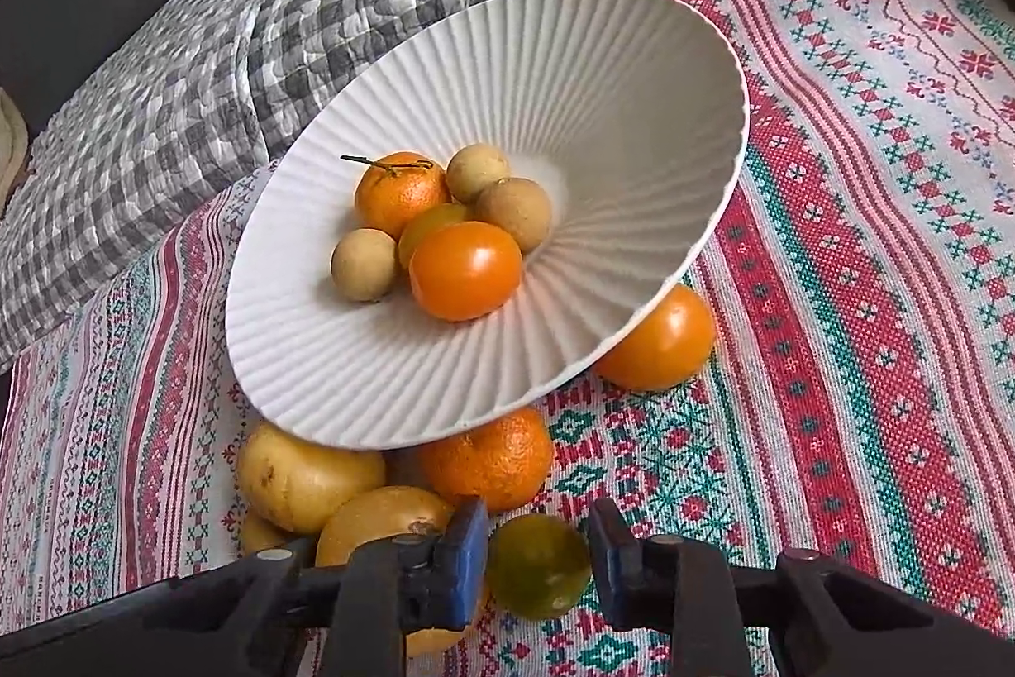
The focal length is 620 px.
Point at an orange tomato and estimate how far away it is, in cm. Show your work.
Position in the image: (464, 270)
Endpoints: (411, 290), (520, 252)
Apparent span = sqrt((520 - 411)^2 + (290 - 252)^2) = 115 px
Physical span: about 3.6 cm
Distance = focal length * physical span / apparent span = 620 * 3.6 / 115 = 19.4 cm
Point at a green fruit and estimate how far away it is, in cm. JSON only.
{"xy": [539, 574], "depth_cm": 13.4}
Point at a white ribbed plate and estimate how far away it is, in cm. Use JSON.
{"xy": [621, 84], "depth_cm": 20.6}
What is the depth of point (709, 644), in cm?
6.7
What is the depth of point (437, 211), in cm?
21.0
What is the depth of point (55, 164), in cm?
43.7
